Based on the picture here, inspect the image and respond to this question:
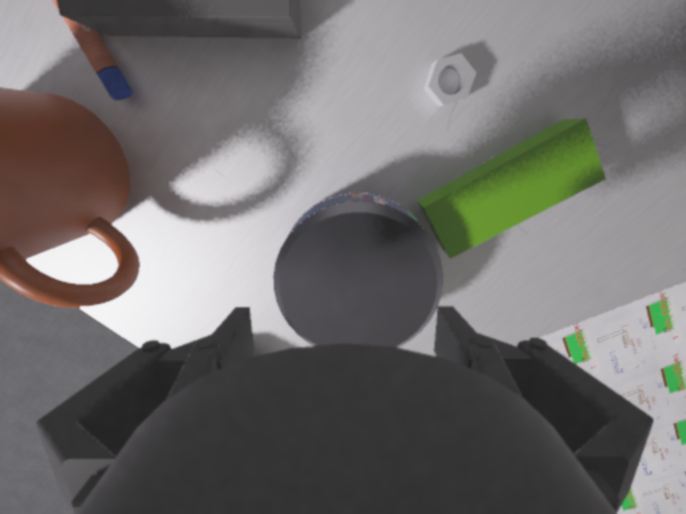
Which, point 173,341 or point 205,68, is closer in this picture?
point 205,68

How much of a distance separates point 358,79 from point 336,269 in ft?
0.307

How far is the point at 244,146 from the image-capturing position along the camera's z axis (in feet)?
0.591

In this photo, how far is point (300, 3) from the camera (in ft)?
0.520

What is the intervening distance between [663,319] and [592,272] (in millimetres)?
59

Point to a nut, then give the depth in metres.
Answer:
[462,75], 0.162 metres

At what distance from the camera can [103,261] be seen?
20.3 centimetres

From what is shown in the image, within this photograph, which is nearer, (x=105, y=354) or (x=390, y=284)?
(x=390, y=284)

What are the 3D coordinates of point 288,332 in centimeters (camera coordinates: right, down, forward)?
(-3.4, 4.8, 21.8)

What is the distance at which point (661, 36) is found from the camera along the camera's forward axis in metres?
0.161

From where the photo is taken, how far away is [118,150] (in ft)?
0.585

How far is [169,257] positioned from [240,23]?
0.421ft

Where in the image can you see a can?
(358, 273)

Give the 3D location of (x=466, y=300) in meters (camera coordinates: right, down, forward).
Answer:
(0.075, 0.026, 0.208)

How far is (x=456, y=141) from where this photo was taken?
0.178 meters

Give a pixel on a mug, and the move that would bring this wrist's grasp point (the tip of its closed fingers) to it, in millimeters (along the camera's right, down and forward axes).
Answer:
[59,196], offset (-116, -52, 14)

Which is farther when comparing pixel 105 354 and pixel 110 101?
pixel 105 354

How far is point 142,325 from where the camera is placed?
0.714 ft

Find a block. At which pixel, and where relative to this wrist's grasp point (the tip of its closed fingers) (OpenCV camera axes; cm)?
(513, 186), offset (8.2, -6.1, 3.9)

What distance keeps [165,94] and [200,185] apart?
46 millimetres

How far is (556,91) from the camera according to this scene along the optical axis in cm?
16.9
